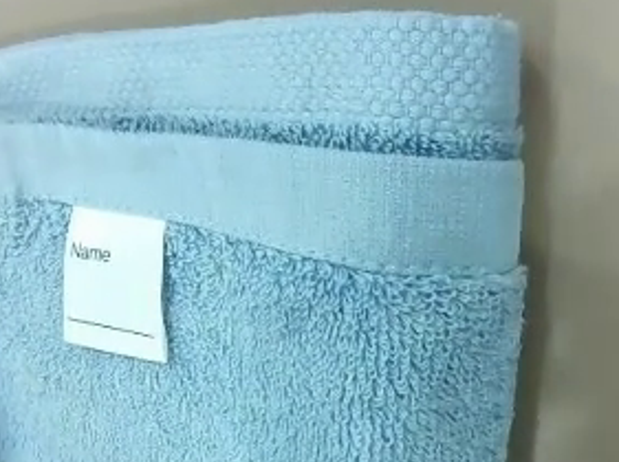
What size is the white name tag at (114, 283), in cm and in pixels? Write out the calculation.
True size ≈ 3.1 cm
Edges: (114, 214), (114, 353)
Size in the image = 353 - 214 = 139 px
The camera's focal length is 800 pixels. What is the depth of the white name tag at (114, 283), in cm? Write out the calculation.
Distance from the camera = focal length · true size / size in the image = 800 · 3.1 / 139 = 17.8 cm
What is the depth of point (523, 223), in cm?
15.0
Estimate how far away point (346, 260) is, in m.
0.139
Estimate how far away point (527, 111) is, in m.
0.144
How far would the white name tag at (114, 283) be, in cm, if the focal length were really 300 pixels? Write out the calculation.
Distance from the camera = focal length · true size / size in the image = 300 · 3.1 / 139 = 6.7 cm
